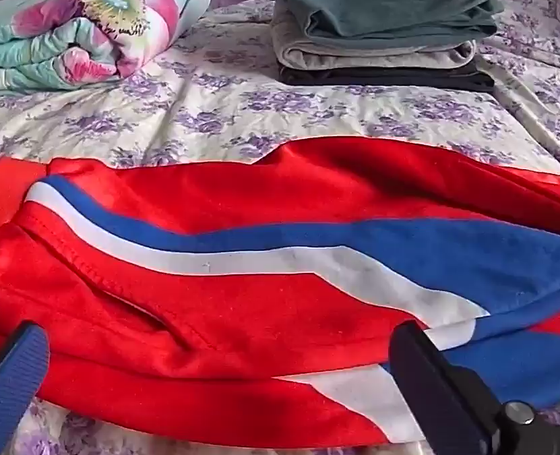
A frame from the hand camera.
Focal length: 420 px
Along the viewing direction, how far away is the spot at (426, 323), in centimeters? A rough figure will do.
16 centimeters
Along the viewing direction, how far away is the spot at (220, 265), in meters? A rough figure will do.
0.20 meters
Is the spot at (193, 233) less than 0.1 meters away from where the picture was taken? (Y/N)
N
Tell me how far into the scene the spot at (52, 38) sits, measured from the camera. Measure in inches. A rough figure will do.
15 inches
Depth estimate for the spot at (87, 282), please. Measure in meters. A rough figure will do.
0.15 meters
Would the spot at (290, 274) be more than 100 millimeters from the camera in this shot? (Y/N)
Y
